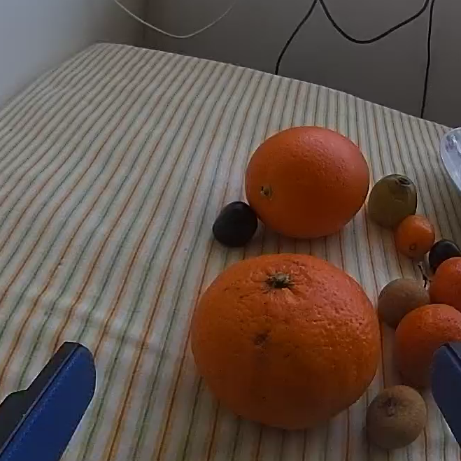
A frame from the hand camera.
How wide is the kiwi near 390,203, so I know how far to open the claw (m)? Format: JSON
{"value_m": 0.04}
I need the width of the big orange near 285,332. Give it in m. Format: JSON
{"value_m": 0.07}
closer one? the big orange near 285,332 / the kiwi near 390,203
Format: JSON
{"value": "big orange"}
